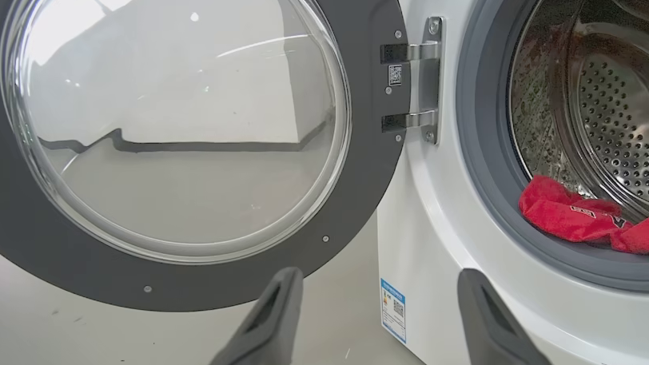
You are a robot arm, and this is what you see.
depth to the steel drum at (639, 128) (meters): 0.55
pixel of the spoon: Not found
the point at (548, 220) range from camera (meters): 0.38
